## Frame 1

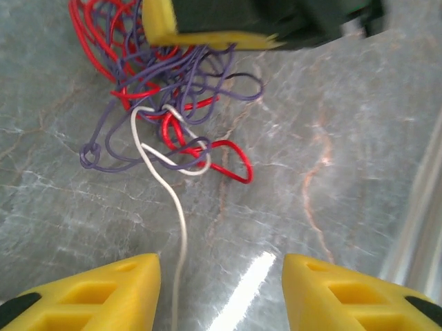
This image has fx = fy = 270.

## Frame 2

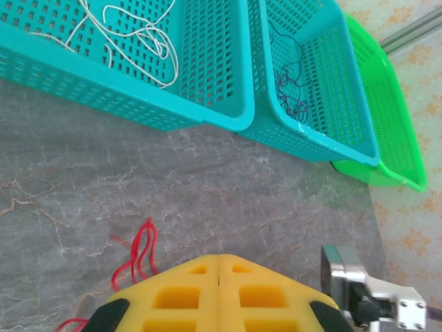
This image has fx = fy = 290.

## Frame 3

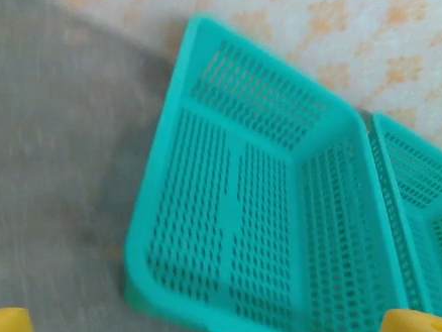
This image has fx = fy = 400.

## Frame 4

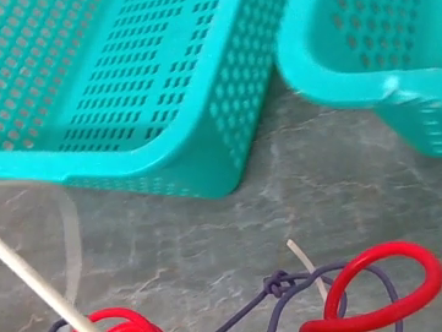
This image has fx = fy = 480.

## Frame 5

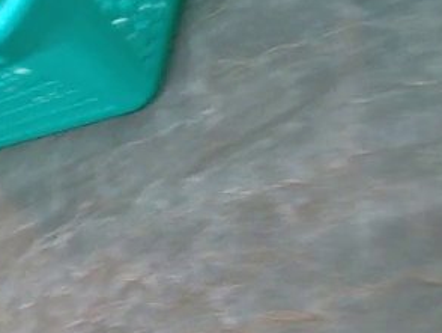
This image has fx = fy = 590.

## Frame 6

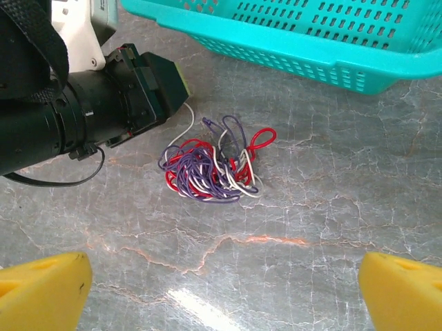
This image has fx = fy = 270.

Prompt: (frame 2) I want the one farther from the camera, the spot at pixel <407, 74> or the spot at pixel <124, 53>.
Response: the spot at pixel <407, 74>

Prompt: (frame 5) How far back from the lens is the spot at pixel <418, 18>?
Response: 24 cm

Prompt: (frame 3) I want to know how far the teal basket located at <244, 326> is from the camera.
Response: 25 cm

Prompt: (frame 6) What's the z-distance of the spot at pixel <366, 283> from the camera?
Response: 9 cm

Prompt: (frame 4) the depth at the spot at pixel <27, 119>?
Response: 39 cm

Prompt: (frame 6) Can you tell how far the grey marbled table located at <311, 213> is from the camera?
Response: 23 cm

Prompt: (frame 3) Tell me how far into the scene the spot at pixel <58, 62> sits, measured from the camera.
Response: 43 cm

